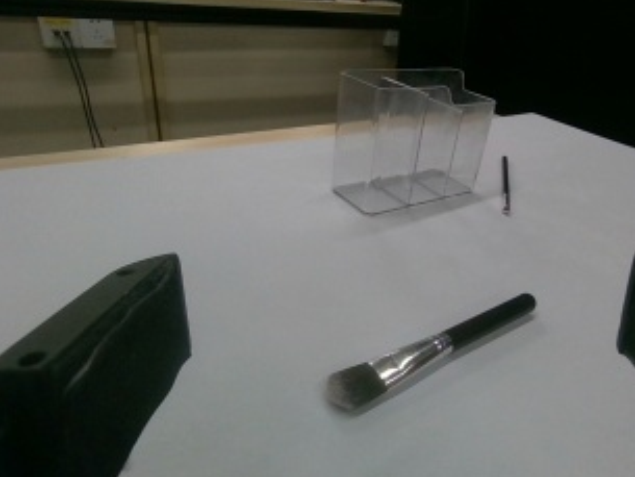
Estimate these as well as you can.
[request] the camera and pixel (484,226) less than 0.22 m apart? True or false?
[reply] False.
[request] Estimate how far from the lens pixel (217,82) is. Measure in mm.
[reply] I'd say 1535 mm.
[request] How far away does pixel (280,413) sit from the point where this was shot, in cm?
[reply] Somewhere near 19.9 cm.
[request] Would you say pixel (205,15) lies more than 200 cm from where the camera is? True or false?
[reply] False.
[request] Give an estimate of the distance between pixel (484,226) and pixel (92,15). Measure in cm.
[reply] About 94.2 cm.
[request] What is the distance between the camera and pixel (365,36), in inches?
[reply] Estimated at 68.0 in.
